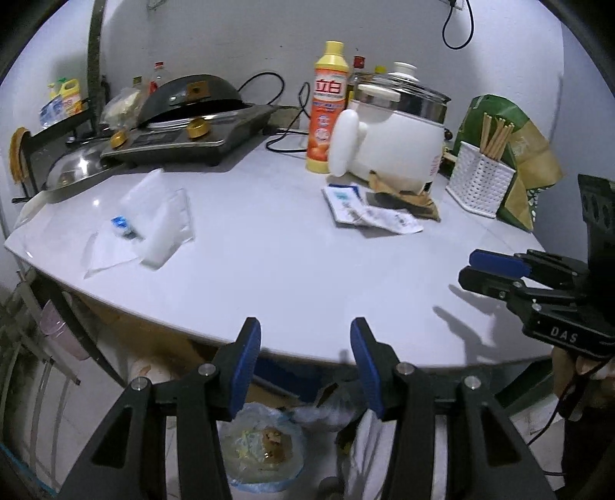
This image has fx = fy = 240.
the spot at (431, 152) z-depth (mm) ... 298
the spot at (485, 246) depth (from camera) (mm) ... 285
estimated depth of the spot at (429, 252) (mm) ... 257
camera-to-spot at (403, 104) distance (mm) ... 258
